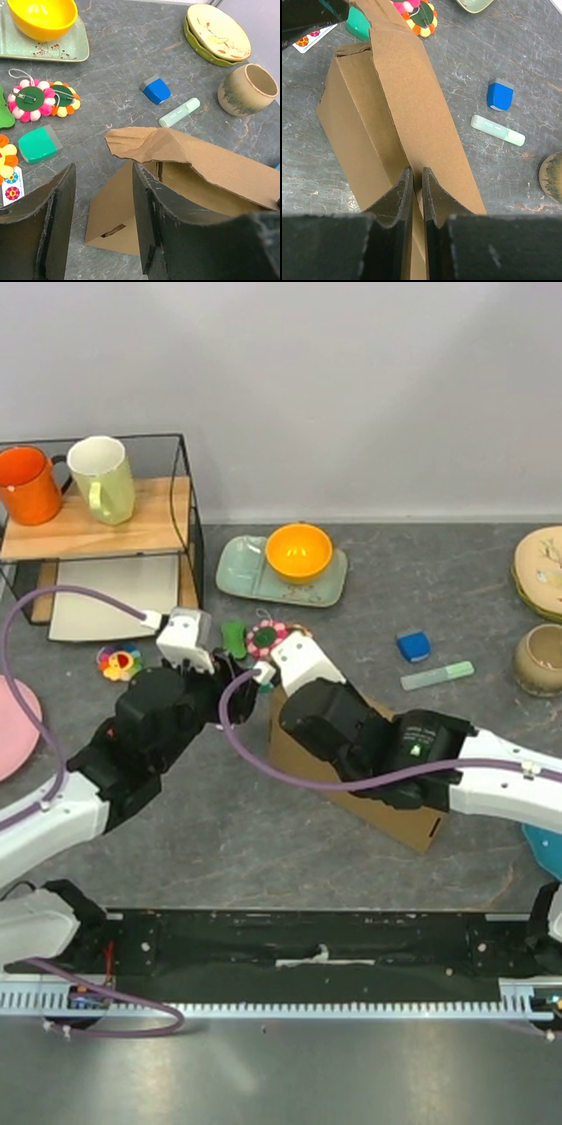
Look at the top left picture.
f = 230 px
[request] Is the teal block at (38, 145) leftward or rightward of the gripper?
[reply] left
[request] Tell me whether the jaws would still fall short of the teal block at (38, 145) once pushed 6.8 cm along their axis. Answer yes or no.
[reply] Yes.
